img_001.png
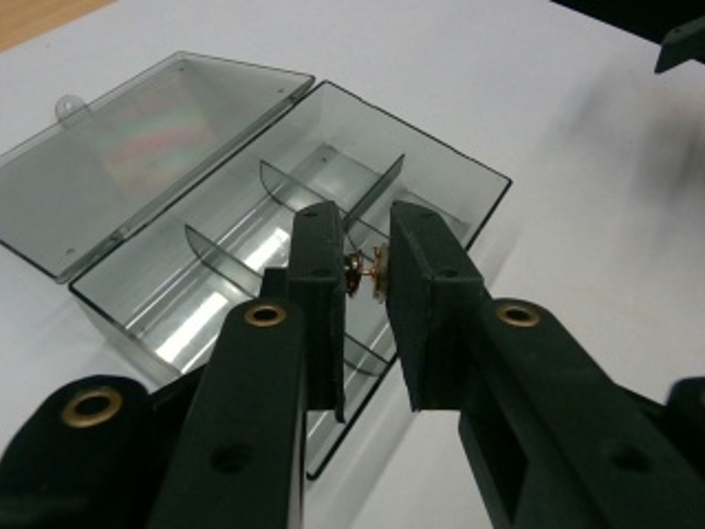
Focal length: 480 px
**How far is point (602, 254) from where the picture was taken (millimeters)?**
301 mm

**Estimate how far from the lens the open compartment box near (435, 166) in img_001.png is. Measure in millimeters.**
279 mm

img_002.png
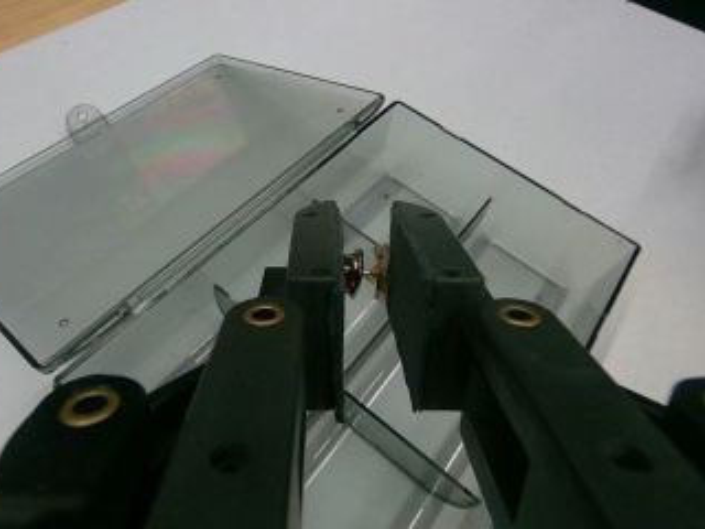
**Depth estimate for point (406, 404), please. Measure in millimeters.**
194 mm

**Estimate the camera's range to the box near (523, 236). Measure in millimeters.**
234 mm

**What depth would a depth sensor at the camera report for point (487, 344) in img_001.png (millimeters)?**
73 mm

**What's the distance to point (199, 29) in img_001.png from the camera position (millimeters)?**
371 mm

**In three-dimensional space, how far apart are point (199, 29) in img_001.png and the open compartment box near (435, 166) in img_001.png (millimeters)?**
232 mm

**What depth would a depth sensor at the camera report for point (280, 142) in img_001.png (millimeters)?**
278 mm

